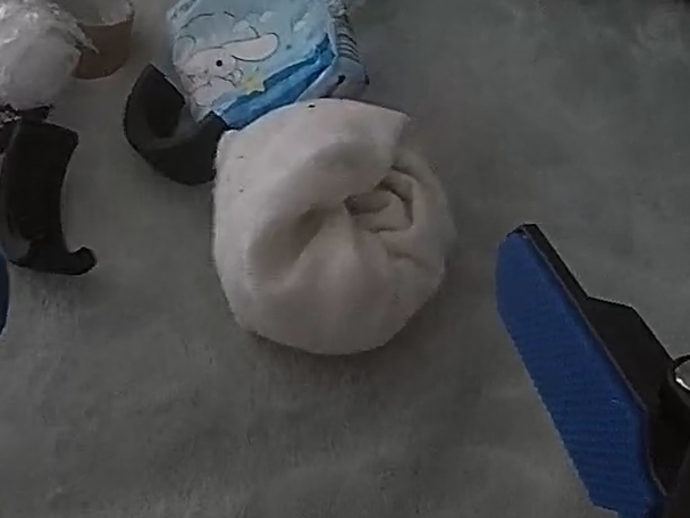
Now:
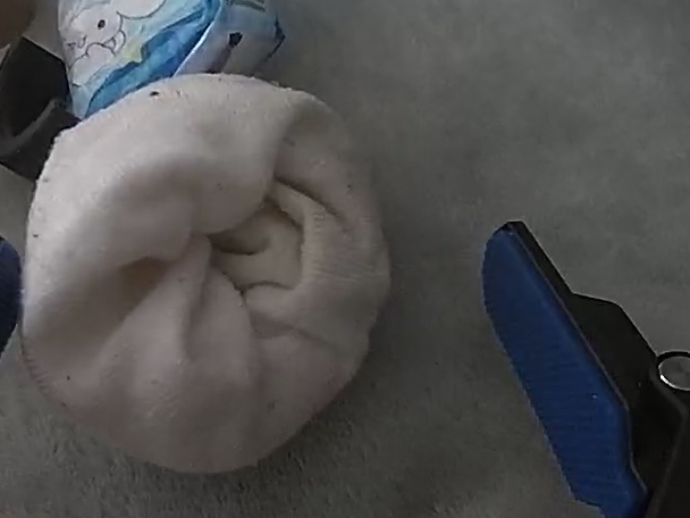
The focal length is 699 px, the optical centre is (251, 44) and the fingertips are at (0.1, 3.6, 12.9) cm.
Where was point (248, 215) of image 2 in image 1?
[375, 186]
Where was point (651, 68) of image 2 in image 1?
[606, 121]
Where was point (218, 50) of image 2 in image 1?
[330, 86]
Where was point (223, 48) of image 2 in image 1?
[333, 84]
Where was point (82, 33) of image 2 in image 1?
[201, 68]
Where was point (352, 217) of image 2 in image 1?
[436, 190]
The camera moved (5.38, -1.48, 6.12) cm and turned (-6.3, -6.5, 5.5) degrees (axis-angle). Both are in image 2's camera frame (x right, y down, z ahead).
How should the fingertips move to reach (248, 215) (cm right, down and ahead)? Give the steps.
In image 1: (375, 186)
Lens distortion: small
Corrected for the turn = (375, 186) rotated by (6.3, 6.5, -5.5) degrees = (466, 94)
Disparity in x = 466 − 248 = 218 px
Pixels from centre = 466 − 251 = 215 px
Depth = (focal length × move right − pixels from centre × move ahead) ÷ disparity = (699 × 5.38 − 215 × 6.12) ÷ 218 = (3760.62 − 1315.8) ÷ 218 = 2444.82 ÷ 218 = 11.2 cm
Right of the camera = (x − centre x) × depth ÷ focal length = (248 − 251) × 11.2 ÷ 699 = 0.0 cm
Down from the camera = (y − centre y) × depth ÷ focal length = (215 − 44) × 11.2 ÷ 699 = 2.7 cm
Offset = (right, down, depth) − fingertips = (0.0, 2.7, 11.2) − (0.1, 3.6, 12.9) = (-0.1, -0.9, -1.7) cm
If I closed now, would that point be between the fingertips? maybe
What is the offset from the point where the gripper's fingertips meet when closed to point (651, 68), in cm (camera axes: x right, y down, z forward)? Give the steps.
In image 1: (606, 121)
Lens distortion: large, but it has little effect on this depth
Corrected for the turn = (606, 121) rotated by (6.3, 6.5, -5.5) degrees = (713, 6)
Disparity in x = 713 − 651 = 62 px
Pixels from centre = 713 − 251 = 462 px
Depth = (focal length × move right − pixels from centre × move ahead) ÷ disparity = (699 × 5.38 − 462 × 6.12) ÷ 62 = (3760.62 − 2827.44) ÷ 62 = 933.18 ÷ 62 = 15.1 cm
Right of the camera ≈ 9.8 cm
Down from the camera ≈ 0.6 cm
Offset = (right, down, depth) − fingertips = (9.8, 0.6, 15.1) − (0.1, 3.6, 12.9) = (9.7, -3.0, 2.2) cm
If I closed now, would that point be between the fingertips? no
